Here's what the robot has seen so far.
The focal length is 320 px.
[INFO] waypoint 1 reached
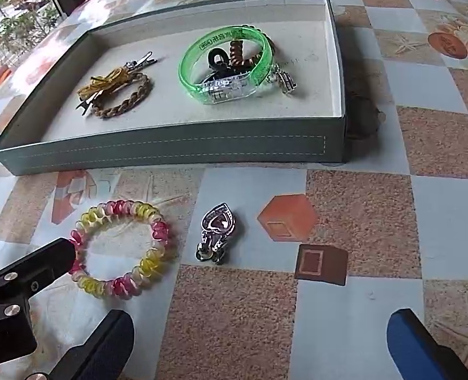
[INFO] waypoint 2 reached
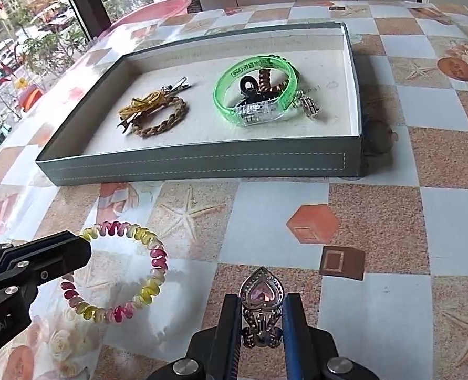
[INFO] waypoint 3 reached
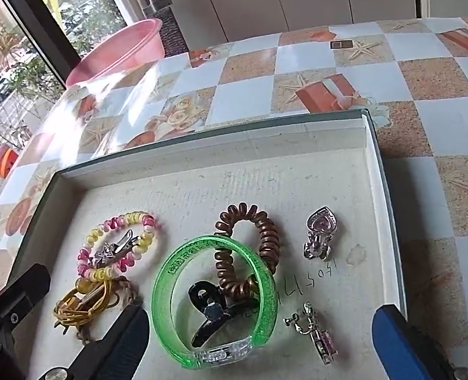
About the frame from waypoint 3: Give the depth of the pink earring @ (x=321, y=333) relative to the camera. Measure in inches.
5.5 in
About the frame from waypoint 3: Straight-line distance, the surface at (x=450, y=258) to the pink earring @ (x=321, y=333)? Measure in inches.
3.5 in
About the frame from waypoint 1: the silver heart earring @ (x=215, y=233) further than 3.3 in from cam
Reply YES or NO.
YES
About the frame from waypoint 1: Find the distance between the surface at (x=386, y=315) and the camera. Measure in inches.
5.2 in
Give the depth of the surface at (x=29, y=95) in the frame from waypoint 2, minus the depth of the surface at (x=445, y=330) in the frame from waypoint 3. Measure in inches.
32.1 in
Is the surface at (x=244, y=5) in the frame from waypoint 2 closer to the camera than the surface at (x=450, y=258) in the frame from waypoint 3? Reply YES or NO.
NO
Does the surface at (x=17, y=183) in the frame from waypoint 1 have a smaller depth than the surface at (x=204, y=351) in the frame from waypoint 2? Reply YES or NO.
NO
